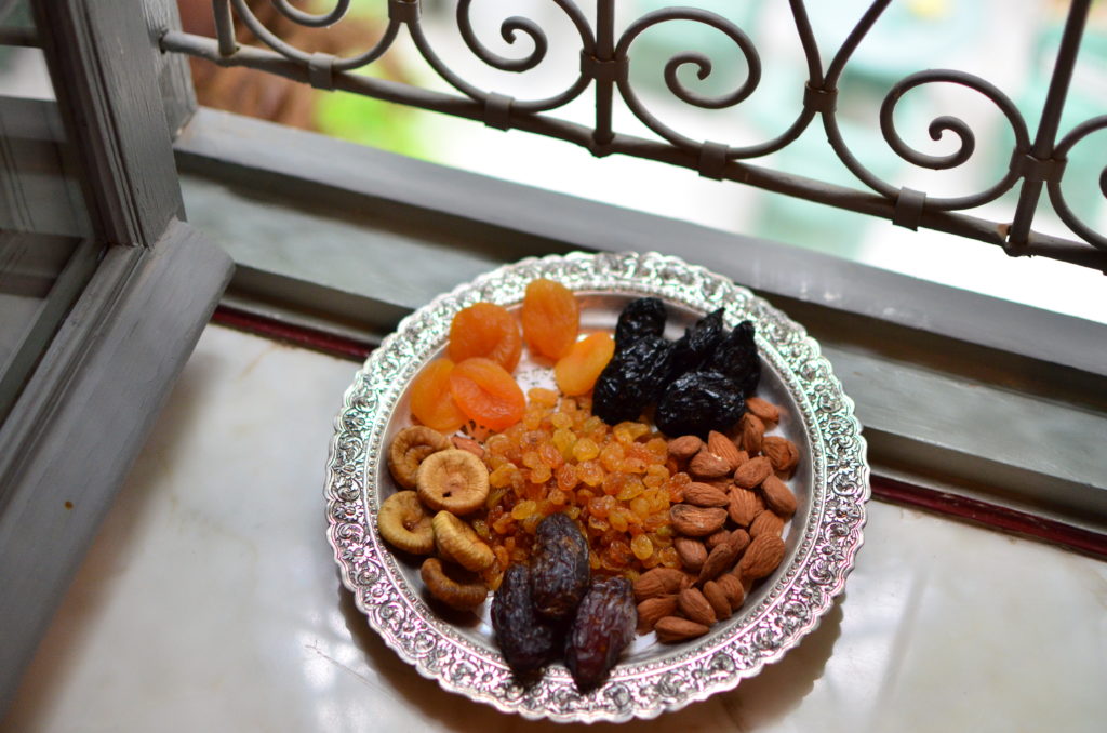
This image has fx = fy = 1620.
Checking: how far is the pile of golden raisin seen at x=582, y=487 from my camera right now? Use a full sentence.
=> The pile of golden raisin seen at x=582, y=487 lies at roughly 69.9cm from the camera.
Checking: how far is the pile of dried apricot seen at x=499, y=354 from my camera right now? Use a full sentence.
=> The pile of dried apricot seen at x=499, y=354 lies at roughly 75.1cm from the camera.
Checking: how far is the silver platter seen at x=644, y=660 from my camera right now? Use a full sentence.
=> The silver platter seen at x=644, y=660 lies at roughly 65.6cm from the camera.
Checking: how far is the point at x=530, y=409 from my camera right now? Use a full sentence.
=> The point at x=530, y=409 lies at roughly 73.5cm from the camera.
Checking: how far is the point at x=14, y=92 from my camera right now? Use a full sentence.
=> The point at x=14, y=92 lies at roughly 64.1cm from the camera.
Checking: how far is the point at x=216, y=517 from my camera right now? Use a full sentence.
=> The point at x=216, y=517 lies at roughly 73.6cm from the camera.
